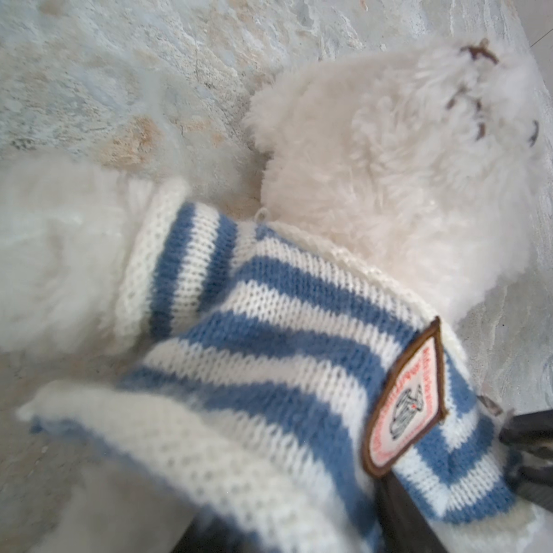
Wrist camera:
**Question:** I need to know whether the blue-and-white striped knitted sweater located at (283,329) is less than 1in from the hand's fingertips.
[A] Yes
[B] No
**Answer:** [B]

